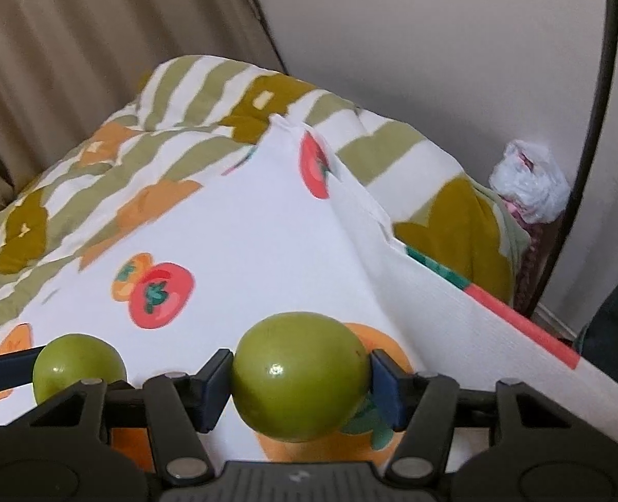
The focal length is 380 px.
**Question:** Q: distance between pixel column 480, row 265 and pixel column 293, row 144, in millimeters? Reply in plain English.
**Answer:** It comes to 295 mm.

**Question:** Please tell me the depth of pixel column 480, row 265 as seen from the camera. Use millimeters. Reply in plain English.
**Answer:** I'd estimate 457 mm.

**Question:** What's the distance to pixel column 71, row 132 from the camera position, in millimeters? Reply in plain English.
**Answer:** Somewhere near 1091 mm.

